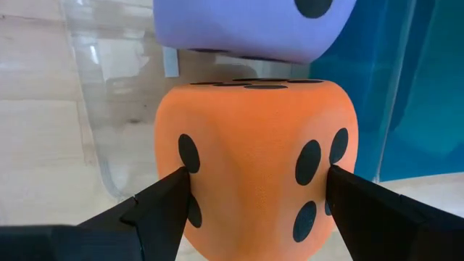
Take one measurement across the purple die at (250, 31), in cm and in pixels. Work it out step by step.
Actual span ≈ 7.6 cm
Endpoints: (156, 31), (340, 31)
Apparent span = 340 - 156 = 184 px
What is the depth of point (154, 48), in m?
0.153
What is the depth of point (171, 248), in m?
0.081
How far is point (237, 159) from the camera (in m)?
0.073
